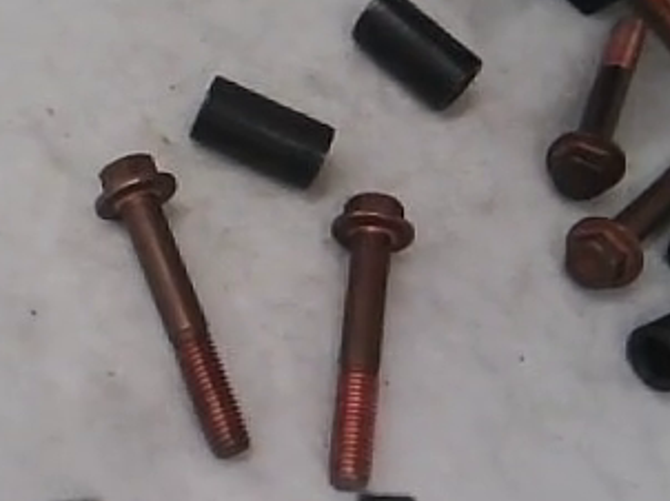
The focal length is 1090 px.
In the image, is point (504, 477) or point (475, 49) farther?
point (475, 49)

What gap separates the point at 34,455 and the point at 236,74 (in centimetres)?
12.1

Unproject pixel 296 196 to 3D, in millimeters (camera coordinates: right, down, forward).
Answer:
(-10, -14, 282)

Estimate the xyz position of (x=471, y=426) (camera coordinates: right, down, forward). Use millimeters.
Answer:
(32, 42, 263)

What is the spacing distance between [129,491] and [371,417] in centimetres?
5.7

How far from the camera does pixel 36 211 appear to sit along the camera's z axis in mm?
256

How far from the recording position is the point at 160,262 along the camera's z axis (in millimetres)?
250

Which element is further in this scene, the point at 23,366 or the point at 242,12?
the point at 242,12

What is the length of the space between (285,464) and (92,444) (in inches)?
1.70

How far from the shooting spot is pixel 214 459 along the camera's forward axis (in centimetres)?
23.8

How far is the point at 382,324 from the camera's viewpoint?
263 mm

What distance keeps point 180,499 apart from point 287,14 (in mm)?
148

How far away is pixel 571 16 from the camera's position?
34.8 cm

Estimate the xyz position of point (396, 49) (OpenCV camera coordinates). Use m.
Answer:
(0.016, -0.055, 0.307)

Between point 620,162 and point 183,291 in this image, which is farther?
point 620,162

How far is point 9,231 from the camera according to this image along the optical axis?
0.822 ft

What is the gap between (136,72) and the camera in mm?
287

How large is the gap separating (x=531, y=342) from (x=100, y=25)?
140 millimetres

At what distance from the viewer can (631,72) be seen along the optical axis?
1.091 ft

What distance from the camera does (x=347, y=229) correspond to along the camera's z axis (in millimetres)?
271

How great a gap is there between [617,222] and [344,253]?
76 mm
